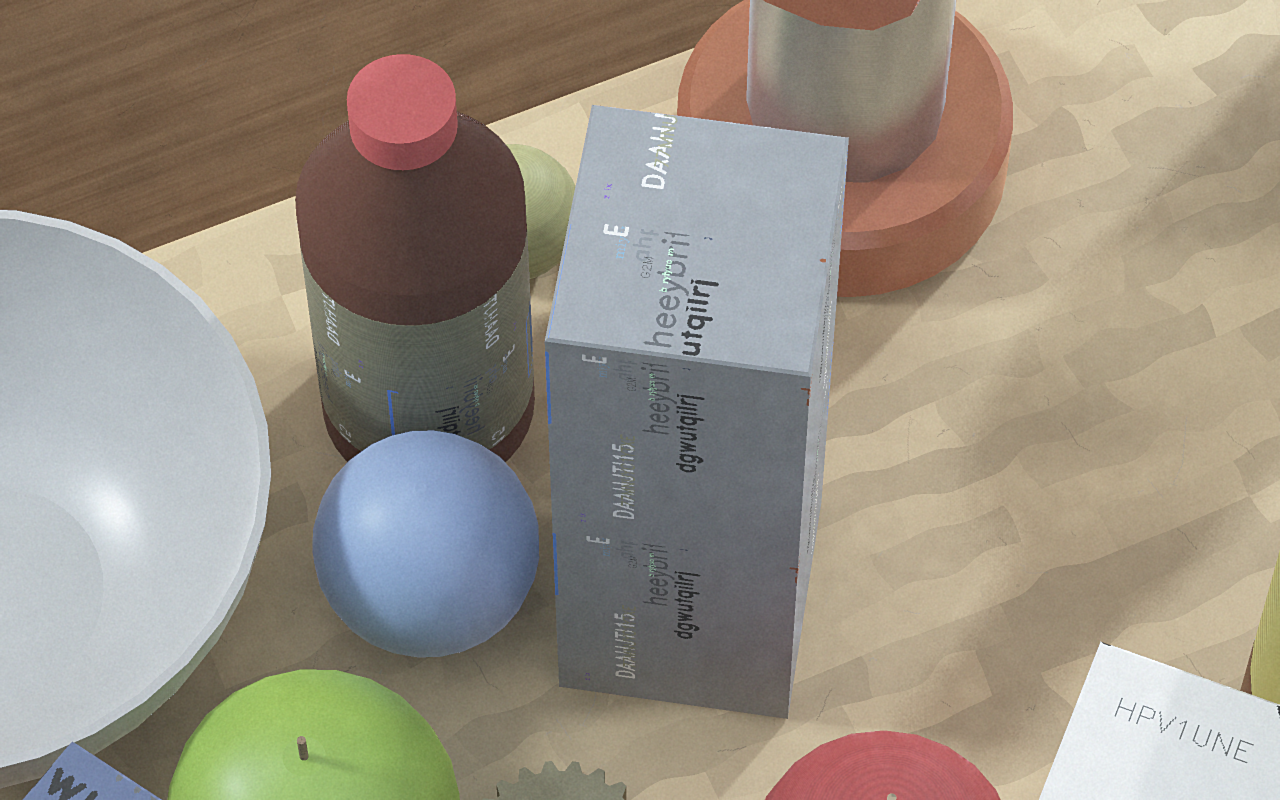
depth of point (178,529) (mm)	1207
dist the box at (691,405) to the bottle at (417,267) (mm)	121
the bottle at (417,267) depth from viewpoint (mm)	1133
